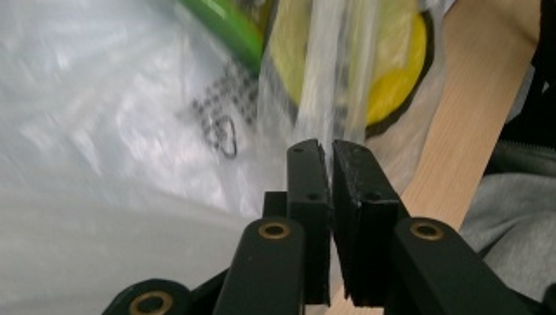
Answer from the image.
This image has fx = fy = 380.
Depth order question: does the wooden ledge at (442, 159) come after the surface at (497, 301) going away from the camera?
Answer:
yes
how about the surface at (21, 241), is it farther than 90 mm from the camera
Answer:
yes
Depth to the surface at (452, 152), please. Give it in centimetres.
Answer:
24.4 cm
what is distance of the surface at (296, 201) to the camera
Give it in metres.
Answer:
0.080 m
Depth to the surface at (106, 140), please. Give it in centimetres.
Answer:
13.6 cm
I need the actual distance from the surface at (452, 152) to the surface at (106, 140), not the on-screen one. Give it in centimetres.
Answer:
20.6 cm
